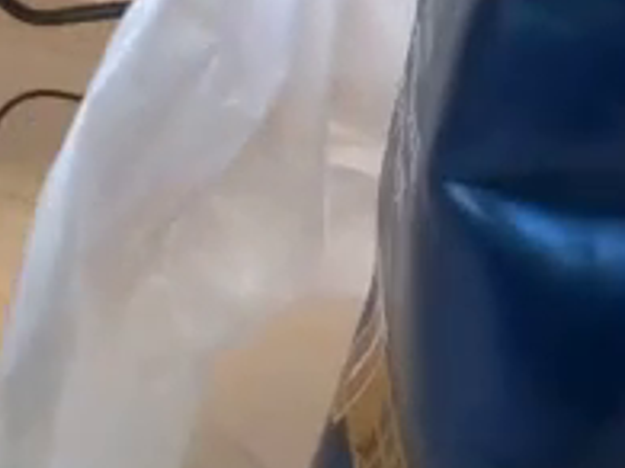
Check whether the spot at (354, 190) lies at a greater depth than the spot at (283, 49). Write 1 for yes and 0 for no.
1
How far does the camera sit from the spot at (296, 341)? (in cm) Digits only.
24.2
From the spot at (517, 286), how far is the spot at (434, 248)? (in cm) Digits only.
0.9
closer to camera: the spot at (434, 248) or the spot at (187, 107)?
spot at (434, 248)
